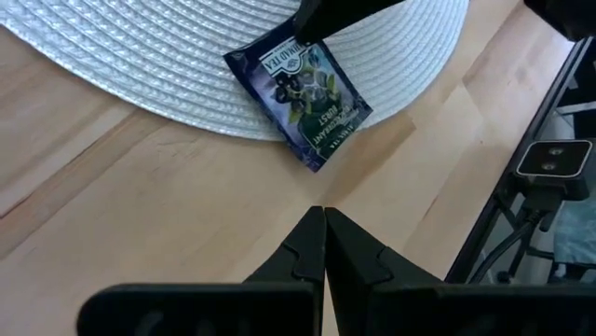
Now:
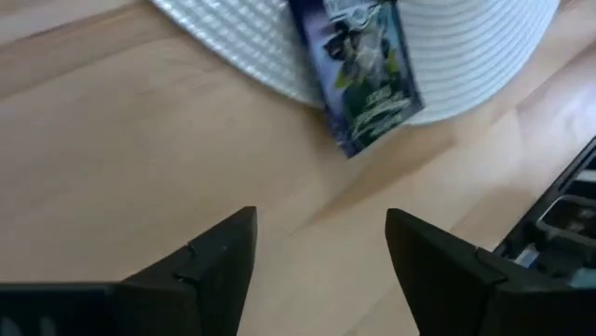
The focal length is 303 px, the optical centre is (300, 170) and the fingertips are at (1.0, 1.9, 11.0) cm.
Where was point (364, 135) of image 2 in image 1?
[324, 150]
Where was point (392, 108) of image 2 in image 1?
[343, 121]
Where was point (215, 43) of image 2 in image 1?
[193, 120]
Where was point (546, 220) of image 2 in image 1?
[522, 170]
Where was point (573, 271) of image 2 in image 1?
[556, 205]
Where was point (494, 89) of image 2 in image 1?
[434, 74]
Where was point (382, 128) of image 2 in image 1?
[339, 139]
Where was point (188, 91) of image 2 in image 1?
[184, 160]
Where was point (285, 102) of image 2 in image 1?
[255, 143]
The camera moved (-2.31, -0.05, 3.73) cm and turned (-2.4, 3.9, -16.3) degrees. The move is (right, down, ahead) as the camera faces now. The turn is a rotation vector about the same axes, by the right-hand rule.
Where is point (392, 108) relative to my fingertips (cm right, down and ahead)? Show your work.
Same point in image 1: (343, 121)
Lens distortion: small
With the camera's turn undone = (343, 121) rotated by (2.4, -3.9, 16.3) degrees = (336, 120)
Shift in x = 336 - 392 = -56 px
Pixels from centre = 336 - 300 = 36 px
Depth = (focal length · move right - pixels from centre · move ahead) / shift = (303 · (-2.31) - 36 · 3.73) / (-56) = (-699.93 - 134.28) / (-56) = -834.21 / (-56) = 14.9 cm
Right of the camera = (x - centre x) · depth / focal length = (392 - 300) · 14.9 / 303 = 4.5 cm
Down from the camera = (y - centre y) · depth / focal length = (108 - 170) · 14.9 / 303 = -3.0 cm
From the fingertips = (right, down, depth) - fingertips = (4.5, -3.0, 14.9) - (1.0, 1.9, 11.0) = (3.5, -4.9, 3.9) cm
Would closing now pinch that exact spot? no
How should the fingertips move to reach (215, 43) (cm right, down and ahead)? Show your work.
Same point in image 1: (193, 120)
Lens distortion: small
With the camera's turn undone = (193, 120) rotated by (2.4, -3.9, 16.3) degrees = (189, 73)
Shift in y = 73 - 43 = 30 px
Pixels from centre = 73 - 170 = -97 px
Depth = (focal length · move down - pixels from centre · move ahead) / shift = (303 · (-0.05) - (-97) · 3.73) / 30 = (-15.15 - (-361.81)) / 30 = 346.66 / 30 = 11.6 cm
Right of the camera = (x - centre x) · depth / focal length = (215 - 300) · 11.6 / 303 = -3.3 cm
Down from the camera = (y - centre y) · depth / focal length = (43 - 170) · 11.6 / 303 = -4.9 cm
From the fingertips = (right, down, depth) - fingertips = (-3.3, -4.9, 11.6) - (1.0, 1.9, 11.0) = (-4.3, -6.8, 0.6) cm
Would closing now pinch that exact spot? no
